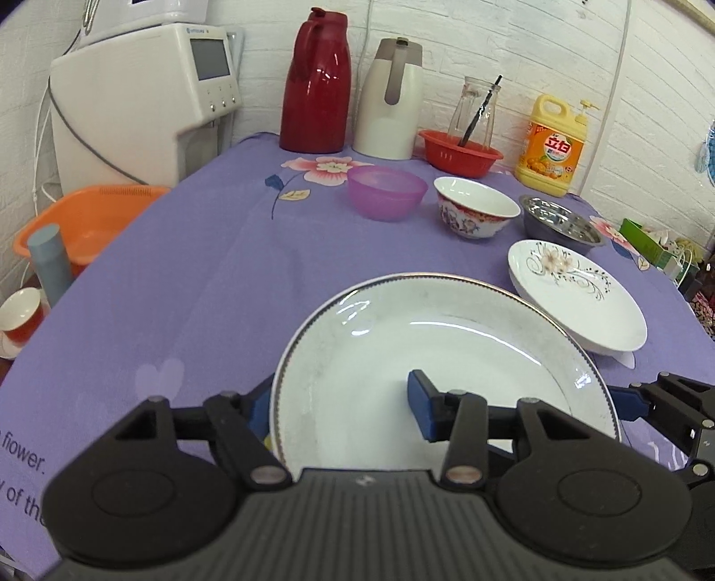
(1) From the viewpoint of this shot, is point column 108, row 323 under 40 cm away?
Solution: yes
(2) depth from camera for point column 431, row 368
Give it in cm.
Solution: about 16.5 cm
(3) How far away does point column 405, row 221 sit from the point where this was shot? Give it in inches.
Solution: about 15.8 in
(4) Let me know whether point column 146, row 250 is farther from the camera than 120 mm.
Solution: yes
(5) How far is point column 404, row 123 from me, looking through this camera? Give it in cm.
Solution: about 58.6 cm
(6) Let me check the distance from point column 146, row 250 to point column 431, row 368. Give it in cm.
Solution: about 28.2 cm
